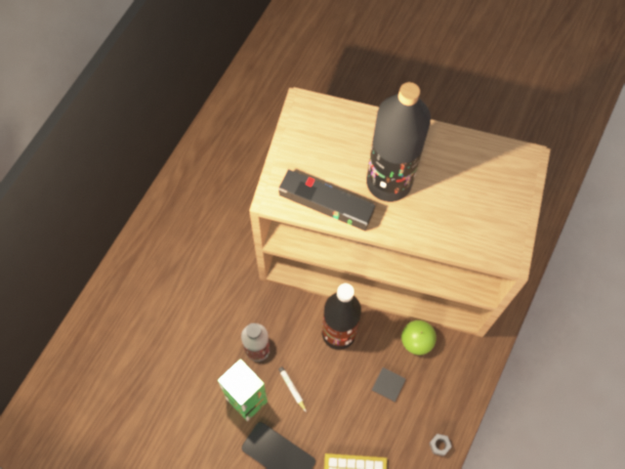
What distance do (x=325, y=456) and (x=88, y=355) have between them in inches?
22.29

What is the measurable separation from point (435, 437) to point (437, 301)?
0.991ft

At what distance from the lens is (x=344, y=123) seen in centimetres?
156.2

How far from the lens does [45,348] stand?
1.782 m

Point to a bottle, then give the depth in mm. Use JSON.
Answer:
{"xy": [341, 319], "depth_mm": 1599}

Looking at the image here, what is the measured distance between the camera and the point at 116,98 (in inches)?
61.98

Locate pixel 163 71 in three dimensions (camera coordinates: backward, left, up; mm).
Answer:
(-1719, 318, 347)

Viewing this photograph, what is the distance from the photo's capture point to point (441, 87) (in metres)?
2.051

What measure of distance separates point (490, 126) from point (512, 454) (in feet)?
3.864

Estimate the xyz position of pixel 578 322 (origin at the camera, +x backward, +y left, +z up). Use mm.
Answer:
(-2792, -923, -306)

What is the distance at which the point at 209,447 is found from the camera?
1.706 meters

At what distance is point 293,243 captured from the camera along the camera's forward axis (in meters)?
1.666

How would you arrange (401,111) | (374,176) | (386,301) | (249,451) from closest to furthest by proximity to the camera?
1. (401,111)
2. (374,176)
3. (249,451)
4. (386,301)

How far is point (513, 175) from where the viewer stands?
152.4 cm

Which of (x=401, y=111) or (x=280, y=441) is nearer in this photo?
(x=401, y=111)

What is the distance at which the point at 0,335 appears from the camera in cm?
156.2

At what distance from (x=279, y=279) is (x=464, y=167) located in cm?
52.6

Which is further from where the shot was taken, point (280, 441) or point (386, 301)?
point (386, 301)

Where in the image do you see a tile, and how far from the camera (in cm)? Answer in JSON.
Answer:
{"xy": [389, 384], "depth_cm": 175.4}
